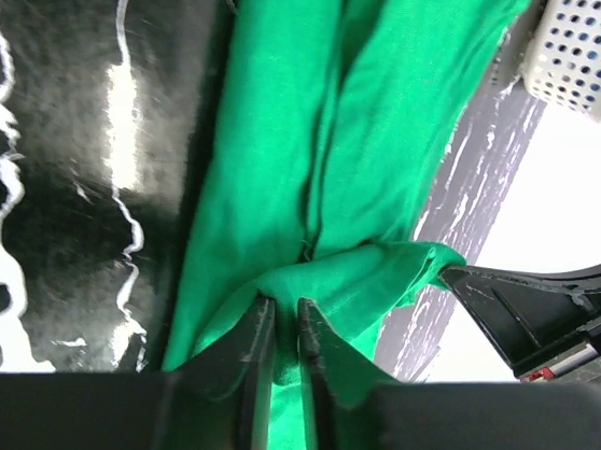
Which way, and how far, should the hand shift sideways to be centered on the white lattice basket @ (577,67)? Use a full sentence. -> The horizontal offset in the image from the tool tip to the white lattice basket is 24.3 cm to the right.
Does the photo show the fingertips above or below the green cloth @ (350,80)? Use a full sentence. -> In the photo, the fingertips are below the green cloth @ (350,80).
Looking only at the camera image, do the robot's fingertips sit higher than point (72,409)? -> Yes.
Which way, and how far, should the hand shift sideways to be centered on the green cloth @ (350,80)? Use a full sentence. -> The horizontal offset in the image from the tool tip to the green cloth is 2.4 cm to the right.
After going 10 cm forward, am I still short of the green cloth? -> no
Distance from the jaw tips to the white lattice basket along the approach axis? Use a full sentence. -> Depth-wise, along the approach, the white lattice basket lies in front of the fingers by 26.5 cm.
